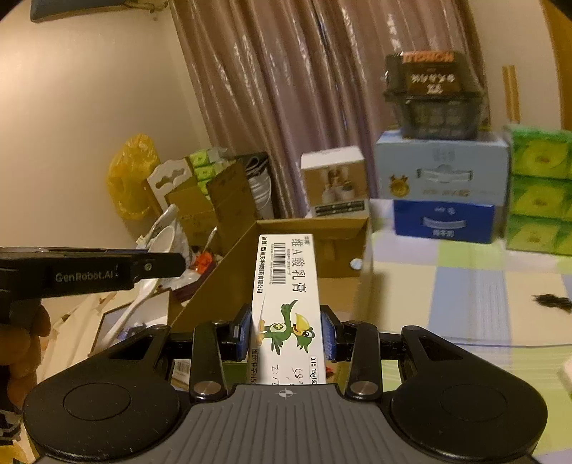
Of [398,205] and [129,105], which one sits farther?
[129,105]

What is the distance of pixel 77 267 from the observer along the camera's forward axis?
0.104 meters

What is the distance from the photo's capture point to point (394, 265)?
496 mm

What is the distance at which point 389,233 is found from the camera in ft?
1.933

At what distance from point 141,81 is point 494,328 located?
2081mm

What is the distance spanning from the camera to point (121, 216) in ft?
4.668

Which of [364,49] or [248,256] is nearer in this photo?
[248,256]

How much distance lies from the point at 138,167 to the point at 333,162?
1.202 metres

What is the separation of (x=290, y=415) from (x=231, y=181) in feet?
4.396

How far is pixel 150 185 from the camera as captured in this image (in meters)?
1.267

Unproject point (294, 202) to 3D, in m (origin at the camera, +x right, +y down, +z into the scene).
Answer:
(0.062, -0.304, 1.801)

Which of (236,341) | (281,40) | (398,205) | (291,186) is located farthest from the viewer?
(291,186)

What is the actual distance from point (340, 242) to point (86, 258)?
401mm

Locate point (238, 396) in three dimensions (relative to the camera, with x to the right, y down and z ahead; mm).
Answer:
(-11, 35, 55)

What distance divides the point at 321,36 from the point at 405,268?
1.328 metres

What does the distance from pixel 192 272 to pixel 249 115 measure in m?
1.125

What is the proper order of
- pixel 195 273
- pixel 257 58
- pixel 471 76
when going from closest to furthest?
pixel 471 76 → pixel 195 273 → pixel 257 58

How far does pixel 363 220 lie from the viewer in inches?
16.44

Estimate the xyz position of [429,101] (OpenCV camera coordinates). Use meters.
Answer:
(0.257, -0.260, 0.374)

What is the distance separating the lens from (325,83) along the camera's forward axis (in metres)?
1.282

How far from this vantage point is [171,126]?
165.3 centimetres

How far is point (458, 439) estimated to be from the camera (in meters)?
0.034

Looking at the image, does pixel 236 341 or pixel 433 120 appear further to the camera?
pixel 433 120
